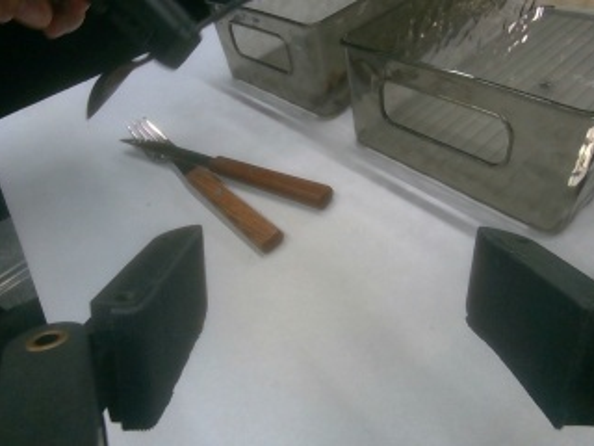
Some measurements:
- How far apart are the spot at [258, 129] and the fork seen at [151, 132] in real space, point to point?
- 104 millimeters or so.
- please estimate depth for the fork seen at [151, 132]
- The fork seen at [151, 132] sits about 366 millimeters away.
- ok so the spot at [82, 231] and the spot at [258, 129], which one is further away from the camera in this shot
- The spot at [258, 129] sits farther back.
- Say how much deeper the spot at [23, 177] sits than the spot at [255, 177].
- Around 81 millimeters deeper.
- Quick check: how far is the spot at [305, 104] from the spot at [162, 121]?
- Best guess: 139 millimeters.
- How far into the scene is the spot at [162, 121], counting from the camera?
- I'd say 378 millimeters.
- The spot at [305, 104] is how far from the camera?
- Its depth is about 338 millimeters.
